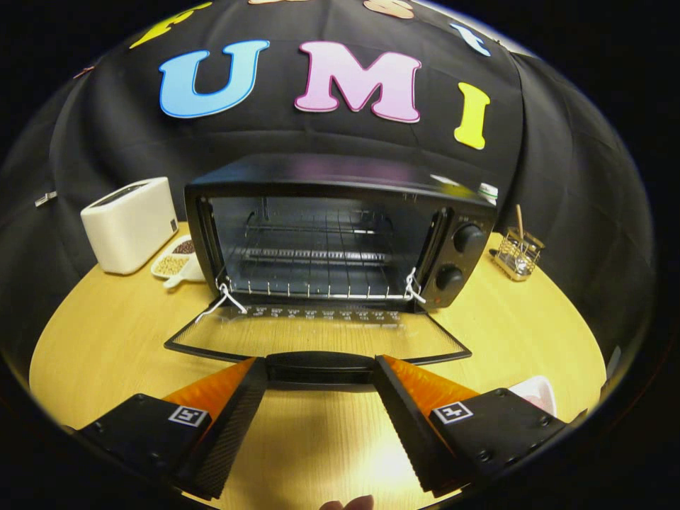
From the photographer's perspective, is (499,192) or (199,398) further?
(499,192)

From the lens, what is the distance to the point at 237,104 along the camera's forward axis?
17.32 inches

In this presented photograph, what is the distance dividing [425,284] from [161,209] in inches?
20.26

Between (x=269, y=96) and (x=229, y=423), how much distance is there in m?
0.691

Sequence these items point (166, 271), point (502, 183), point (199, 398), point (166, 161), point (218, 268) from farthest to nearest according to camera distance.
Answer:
point (502, 183)
point (166, 161)
point (166, 271)
point (218, 268)
point (199, 398)

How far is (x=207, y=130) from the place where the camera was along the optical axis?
1.513 feet

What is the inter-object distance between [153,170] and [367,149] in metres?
0.633

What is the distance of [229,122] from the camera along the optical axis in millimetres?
467

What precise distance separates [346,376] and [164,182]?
1.718 ft

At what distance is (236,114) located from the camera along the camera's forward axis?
458 mm

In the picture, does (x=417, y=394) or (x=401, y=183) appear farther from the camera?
(x=401, y=183)

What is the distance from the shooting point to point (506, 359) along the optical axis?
237 millimetres

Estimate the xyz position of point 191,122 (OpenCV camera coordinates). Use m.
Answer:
(-0.388, -0.421, 0.431)

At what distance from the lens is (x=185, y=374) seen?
188 mm

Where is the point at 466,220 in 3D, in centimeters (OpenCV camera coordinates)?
(14.0, -4.4, 22.7)

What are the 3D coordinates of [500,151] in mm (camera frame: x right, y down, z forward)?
(644, -472, 665)

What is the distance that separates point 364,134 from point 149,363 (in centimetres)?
73.3

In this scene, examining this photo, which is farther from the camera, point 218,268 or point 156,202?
point 156,202

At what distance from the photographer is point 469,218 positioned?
0.225 meters

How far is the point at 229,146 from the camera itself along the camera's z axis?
510 mm

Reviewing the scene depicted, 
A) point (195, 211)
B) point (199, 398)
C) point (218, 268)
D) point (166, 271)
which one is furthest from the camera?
point (166, 271)

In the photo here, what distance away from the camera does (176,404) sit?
0.185ft

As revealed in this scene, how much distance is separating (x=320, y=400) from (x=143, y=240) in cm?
43.3
